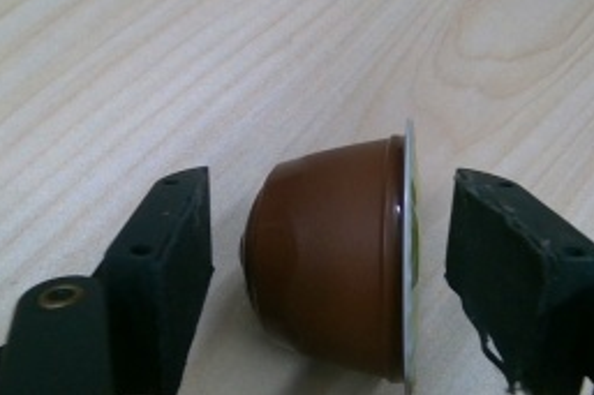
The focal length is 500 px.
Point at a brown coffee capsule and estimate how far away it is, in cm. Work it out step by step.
Location: (327, 243)
Endpoints: (243, 257), (414, 257)
Apparent size = 414 - 243 = 171 px
Physical size ~ 2.9 cm
Depth = focal length * physical size / apparent size = 500 * 2.9 / 171 = 8.5 cm
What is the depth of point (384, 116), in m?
0.144
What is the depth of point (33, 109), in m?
0.138
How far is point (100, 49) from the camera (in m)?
0.147
